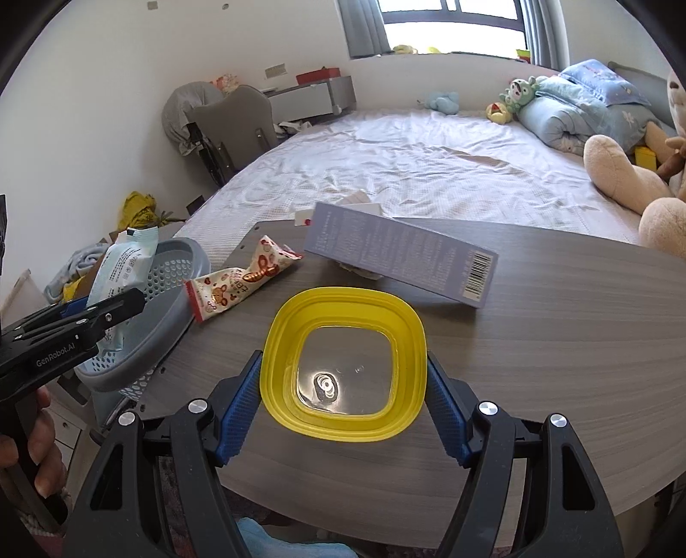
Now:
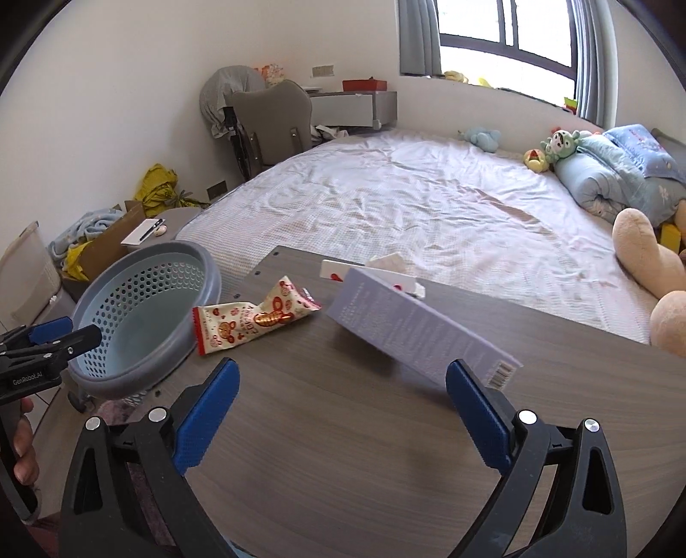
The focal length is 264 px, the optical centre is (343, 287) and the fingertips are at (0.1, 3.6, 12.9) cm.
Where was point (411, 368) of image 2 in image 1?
[390, 277]
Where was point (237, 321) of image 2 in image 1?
[228, 284]
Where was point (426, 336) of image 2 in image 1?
[397, 243]
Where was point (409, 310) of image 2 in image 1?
[375, 224]
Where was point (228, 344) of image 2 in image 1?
[222, 307]
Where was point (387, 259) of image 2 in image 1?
[352, 197]
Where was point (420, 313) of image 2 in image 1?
[385, 224]
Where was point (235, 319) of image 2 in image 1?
[225, 283]
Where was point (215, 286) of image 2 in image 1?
[204, 264]
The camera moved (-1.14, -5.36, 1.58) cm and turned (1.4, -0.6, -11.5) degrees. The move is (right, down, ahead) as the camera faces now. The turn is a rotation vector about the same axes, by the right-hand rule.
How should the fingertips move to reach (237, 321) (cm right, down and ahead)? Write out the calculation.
Match in image 1: (228, 284)
Lens distortion: too large to triangulate
Estimated depth ≈ 23.6 cm
Right of the camera ≈ -10.1 cm
Down from the camera ≈ 3.3 cm
Offset = (right, down, depth) − fingertips = (-10.1, 3.3, 23.6) − (0.1, 3.6, 12.9) = (-10.2, -0.3, 10.7) cm
Between the fingers? no
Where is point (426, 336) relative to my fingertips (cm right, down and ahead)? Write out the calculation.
Match in image 1: (397, 243)
Lens distortion: small
Corrected for the turn = (397, 243) rotated by (-1.4, 0.6, 11.5) degrees = (407, 261)
Shift in y = 261 − 336 = -75 px
Pixels from centre = 261 − 287 = -26 px
Depth = (focal length × move down − pixels from centre × move ahead) ÷ shift = (264 × (-5.36) − (-26) × 1.58) ÷ (-75) = (-1415.04 − (-41.08)) ÷ (-75) = -1373.96 ÷ (-75) = 18.3 cm
Right of the camera ≈ 6.1 cm
Down from the camera ≈ 3.6 cm
Offset = (right, down, depth) − fingertips = (6.1, 3.6, 18.3) − (0.1, 3.6, 12.9) = (6.0, 0.0, 5.4) cm
Between the fingers? no
